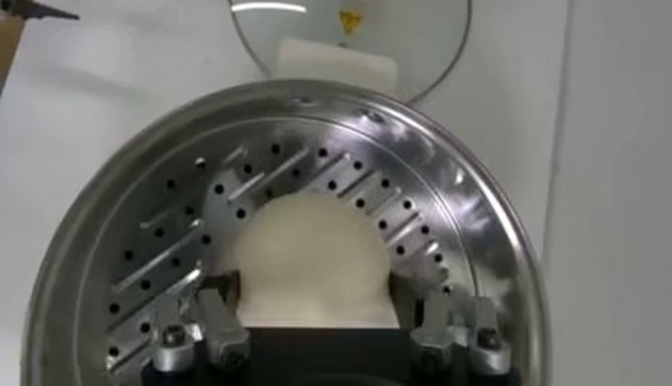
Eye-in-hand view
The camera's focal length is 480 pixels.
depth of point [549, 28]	597 mm
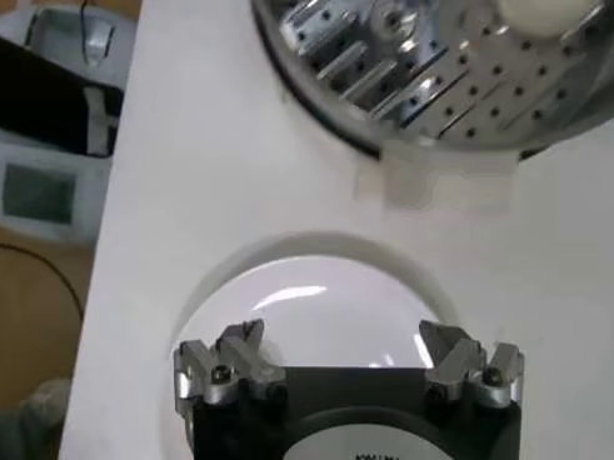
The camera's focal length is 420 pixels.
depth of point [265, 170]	456 mm
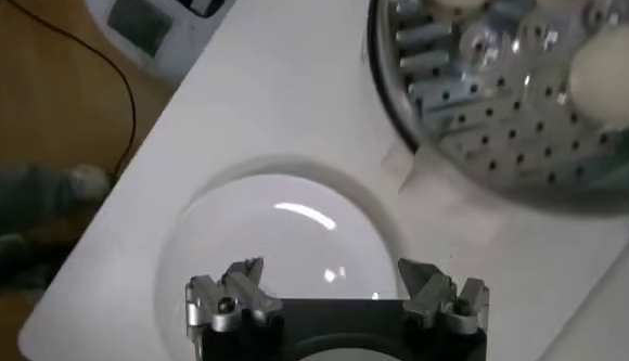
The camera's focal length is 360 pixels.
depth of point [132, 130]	1194 mm
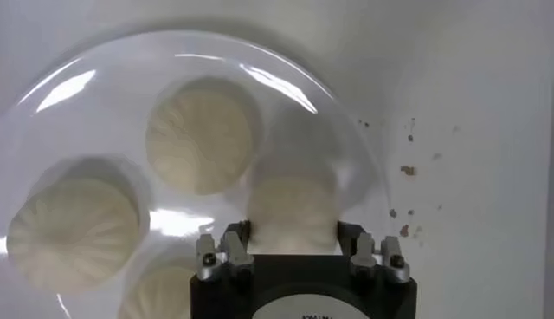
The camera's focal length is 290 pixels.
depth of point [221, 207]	241 mm
